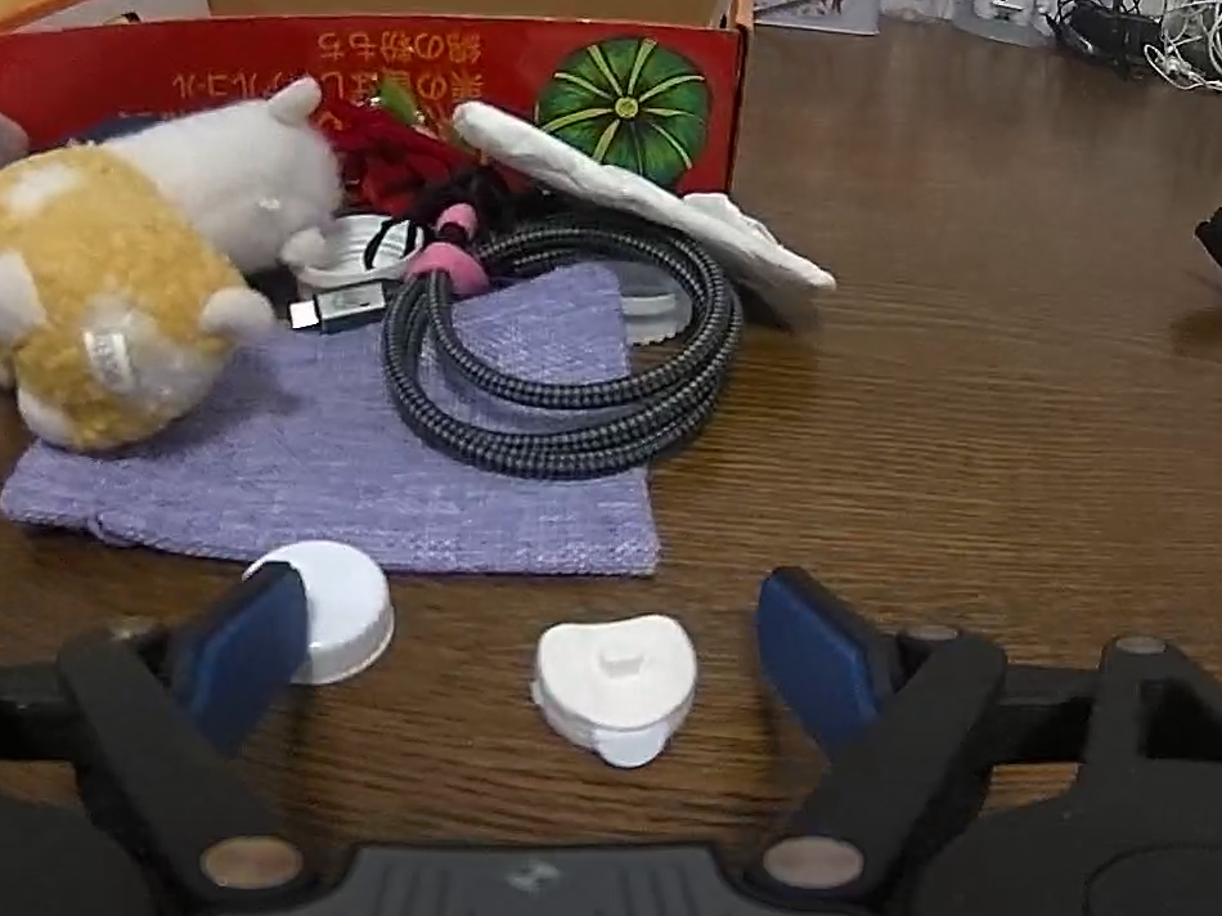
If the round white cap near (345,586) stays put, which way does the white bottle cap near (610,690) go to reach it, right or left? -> left
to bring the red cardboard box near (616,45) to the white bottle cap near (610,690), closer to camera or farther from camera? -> closer
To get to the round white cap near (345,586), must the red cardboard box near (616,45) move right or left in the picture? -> left
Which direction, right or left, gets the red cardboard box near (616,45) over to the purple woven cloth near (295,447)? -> left
